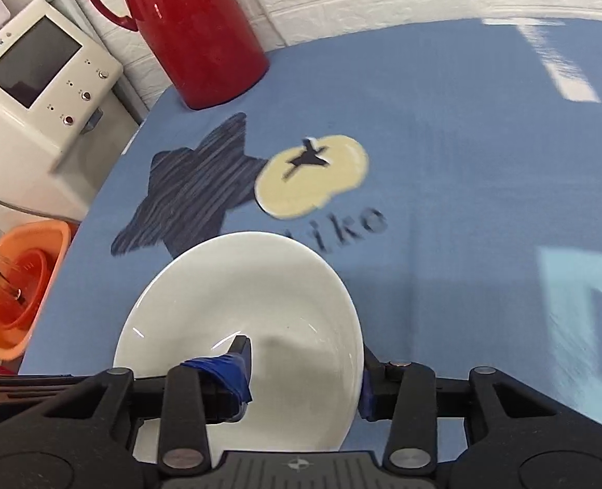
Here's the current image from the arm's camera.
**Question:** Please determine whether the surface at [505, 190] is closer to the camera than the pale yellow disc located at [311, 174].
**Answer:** Yes.

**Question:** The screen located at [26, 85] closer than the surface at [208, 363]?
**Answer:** No.

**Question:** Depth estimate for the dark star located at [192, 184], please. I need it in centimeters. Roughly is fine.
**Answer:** It's about 41 centimeters away.

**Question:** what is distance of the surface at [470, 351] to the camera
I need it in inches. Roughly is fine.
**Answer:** Roughly 9 inches from the viewpoint.

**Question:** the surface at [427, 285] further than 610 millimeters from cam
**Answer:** No.

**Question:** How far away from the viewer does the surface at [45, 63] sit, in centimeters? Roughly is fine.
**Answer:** 46 centimeters.

